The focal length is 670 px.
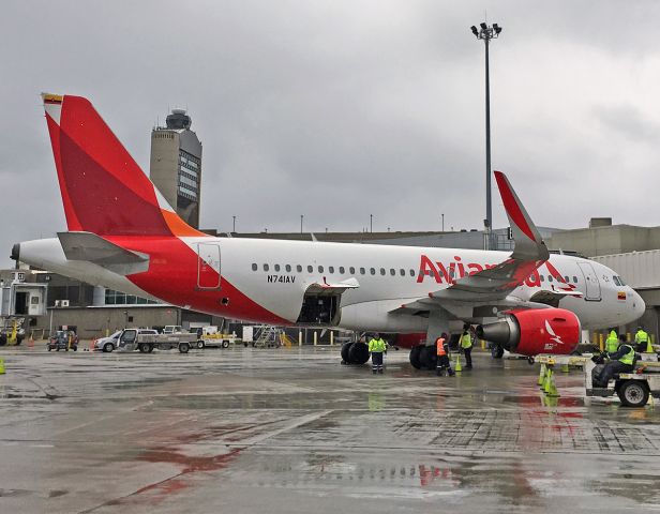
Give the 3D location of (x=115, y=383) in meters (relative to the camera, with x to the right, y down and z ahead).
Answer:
(-5.45, 3.22, 16.97)

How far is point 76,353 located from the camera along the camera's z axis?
128 feet

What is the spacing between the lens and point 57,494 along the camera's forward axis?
573 centimetres

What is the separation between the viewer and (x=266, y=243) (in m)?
22.7

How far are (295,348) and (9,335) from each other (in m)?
27.8

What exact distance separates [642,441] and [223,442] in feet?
17.5

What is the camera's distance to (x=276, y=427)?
964 centimetres

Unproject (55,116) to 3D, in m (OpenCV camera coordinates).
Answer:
(-8.01, -4.10, 19.47)

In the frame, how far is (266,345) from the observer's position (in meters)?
52.6

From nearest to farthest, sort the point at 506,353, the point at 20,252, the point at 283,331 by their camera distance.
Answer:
the point at 20,252 < the point at 506,353 < the point at 283,331

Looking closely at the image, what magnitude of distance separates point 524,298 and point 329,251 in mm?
7806

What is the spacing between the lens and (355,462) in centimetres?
718

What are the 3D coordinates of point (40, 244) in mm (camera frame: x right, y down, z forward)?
(-8578, -365, 19781)

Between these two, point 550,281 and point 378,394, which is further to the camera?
point 550,281

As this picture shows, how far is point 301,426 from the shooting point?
384 inches

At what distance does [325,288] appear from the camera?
875 inches

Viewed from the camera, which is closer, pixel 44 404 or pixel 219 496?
pixel 219 496

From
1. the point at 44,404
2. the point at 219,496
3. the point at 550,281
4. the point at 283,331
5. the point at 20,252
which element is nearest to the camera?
the point at 219,496

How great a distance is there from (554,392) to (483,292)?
723 centimetres

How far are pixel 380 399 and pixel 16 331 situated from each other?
52.3 meters

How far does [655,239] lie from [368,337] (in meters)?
24.7

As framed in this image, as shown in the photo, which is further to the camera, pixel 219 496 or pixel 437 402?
pixel 437 402

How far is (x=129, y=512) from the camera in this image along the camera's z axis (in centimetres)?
519
